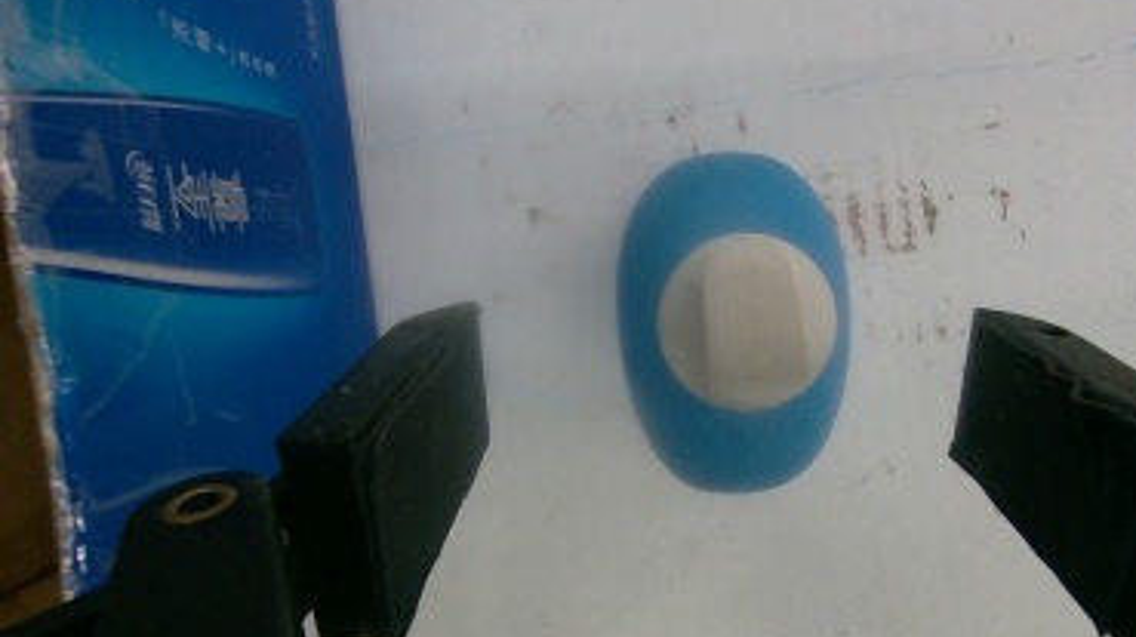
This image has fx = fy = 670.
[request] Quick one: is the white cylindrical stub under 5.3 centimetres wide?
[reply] yes
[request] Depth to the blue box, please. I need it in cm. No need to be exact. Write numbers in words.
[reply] nineteen centimetres
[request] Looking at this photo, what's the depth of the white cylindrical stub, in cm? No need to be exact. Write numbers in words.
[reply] eleven centimetres
